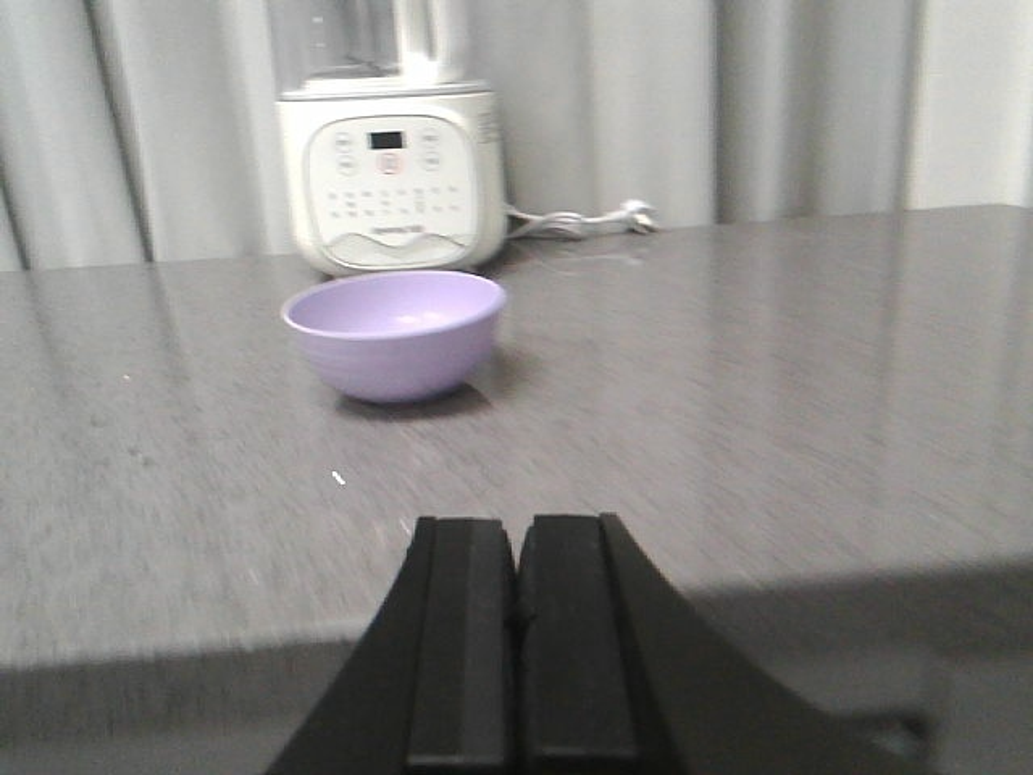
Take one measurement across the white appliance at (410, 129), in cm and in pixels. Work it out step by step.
Real size ~ 19.3 cm
Opposite edges: (282, 141), (497, 121)
Apparent size = sqrt((497 - 282)**2 + (141 - 121)**2) = 216 px
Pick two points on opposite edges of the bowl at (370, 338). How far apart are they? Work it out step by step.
Real size ~ 11.2 cm
Opposite edges: (299, 343), (494, 330)
Apparent size = sqrt((494 - 299)**2 + (343 - 330)**2) = 195 px
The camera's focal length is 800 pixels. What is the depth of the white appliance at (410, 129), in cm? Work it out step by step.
Distance from the camera = focal length * real size / apparent size = 800 * 19.3 / 216 = 71.5 cm
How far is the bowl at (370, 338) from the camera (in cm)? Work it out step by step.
Distance from the camera = focal length * real size / apparent size = 800 * 11.2 / 195 = 45.9 cm
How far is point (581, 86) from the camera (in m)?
0.884
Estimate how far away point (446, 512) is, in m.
0.359
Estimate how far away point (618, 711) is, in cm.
7.7
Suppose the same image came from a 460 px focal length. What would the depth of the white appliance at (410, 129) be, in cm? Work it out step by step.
Distance from the camera = focal length * real size / apparent size = 460 * 19.3 / 216 = 41.1 cm
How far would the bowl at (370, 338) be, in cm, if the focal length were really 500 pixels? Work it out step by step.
Distance from the camera = focal length * real size / apparent size = 500 * 11.2 / 195 = 28.7 cm
